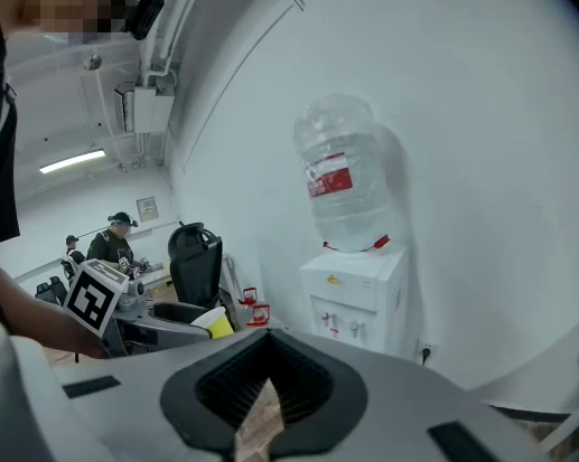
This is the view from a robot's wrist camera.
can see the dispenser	Yes.
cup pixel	column 214, row 322
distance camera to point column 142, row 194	108.7 inches.
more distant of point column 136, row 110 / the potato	Not in the image.
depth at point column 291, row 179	33.8 inches.
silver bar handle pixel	Not in frame.
